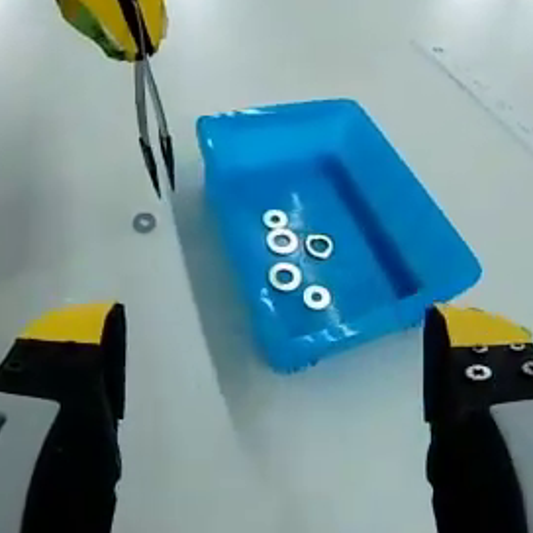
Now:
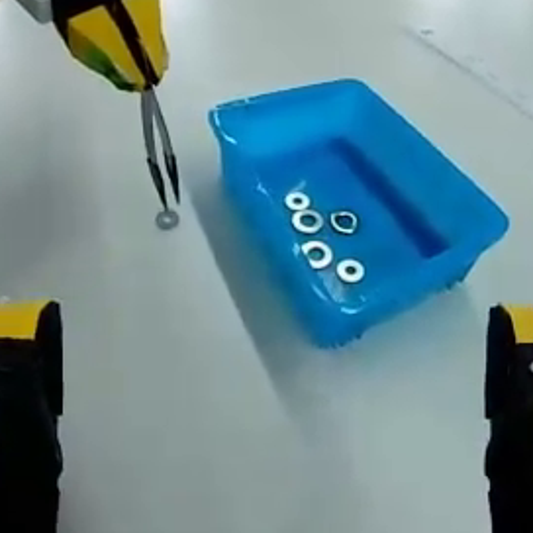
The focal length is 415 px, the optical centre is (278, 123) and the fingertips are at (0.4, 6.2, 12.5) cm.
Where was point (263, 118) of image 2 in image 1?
[251, 131]
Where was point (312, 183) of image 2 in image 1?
[293, 201]
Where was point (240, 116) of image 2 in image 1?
[227, 127]
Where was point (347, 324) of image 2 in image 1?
[305, 351]
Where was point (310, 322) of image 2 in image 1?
[267, 345]
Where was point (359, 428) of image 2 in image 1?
[304, 455]
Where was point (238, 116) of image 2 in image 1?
[225, 127]
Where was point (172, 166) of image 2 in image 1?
[167, 149]
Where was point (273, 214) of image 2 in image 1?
[248, 231]
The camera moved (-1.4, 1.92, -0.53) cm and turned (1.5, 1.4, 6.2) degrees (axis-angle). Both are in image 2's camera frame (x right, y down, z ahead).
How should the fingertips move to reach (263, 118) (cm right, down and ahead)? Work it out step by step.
In image 1: (251, 131)
Lens distortion: small
With the camera's turn undone = (251, 131) rotated by (-1.5, -1.4, -6.2) degrees = (242, 145)
Shift in y = 145 - 118 = 27 px
Pixels from centre = 145 - 123 = 22 px
Depth = (focal length * move down - pixels from centre * move ahead) / shift = (415 * 1.92 - 22 * (-0.53)) / 27 = (796.8 - (-11.66)) / 27 = 808.46 / 27 = 29.9 cm
Right of the camera = (x - centre x) * depth / focal length = (263 - 278) * 29.9 / 415 = -1.1 cm
Down from the camera = (y - centre y) * depth / focal length = (118 - 123) * 29.9 / 415 = -0.4 cm
From the fingertips = (right, down, depth) - fingertips = (-1.1, -0.4, 29.9) - (0.4, 6.2, 12.5) = (-1.5, -6.6, 17.4) cm
Between the fingers? no
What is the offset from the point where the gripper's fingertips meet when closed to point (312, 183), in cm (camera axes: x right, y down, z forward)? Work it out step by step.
In image 1: (293, 201)
Lens distortion: small
With the camera's turn undone = (293, 201) rotated by (-1.5, -1.4, -6.2) degrees = (292, 211)
Shift in y = 211 - 183 = 28 px
Pixels from centre = 211 - 123 = 88 px
Depth = (focal length * move down - pixels from centre * move ahead) / shift = (415 * 1.92 - 88 * (-0.53)) / 28 = (796.8 - (-46.64)) / 28 = 843.44 / 28 = 30.1 cm
Right of the camera = (x - centre x) * depth / focal length = (312 - 278) * 30.1 / 415 = 2.5 cm
Down from the camera = (y - centre y) * depth / focal length = (183 - 123) * 30.1 / 415 = 4.4 cm
From the fingertips = (right, down, depth) - fingertips = (2.5, 4.4, 30.1) - (0.4, 6.2, 12.5) = (2.1, -1.8, 17.6) cm
Between the fingers? no
